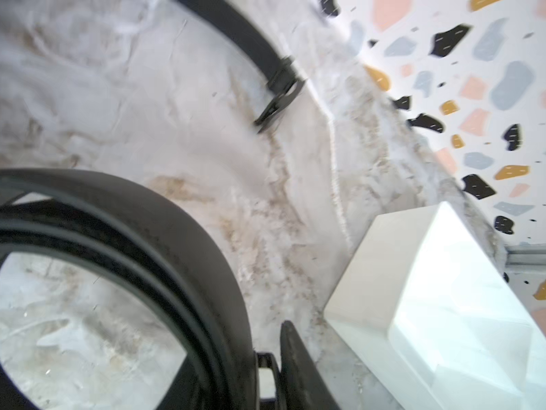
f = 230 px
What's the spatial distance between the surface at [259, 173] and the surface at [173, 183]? 4 in.
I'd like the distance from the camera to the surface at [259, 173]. 10 in.
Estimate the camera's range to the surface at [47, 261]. 6 in.
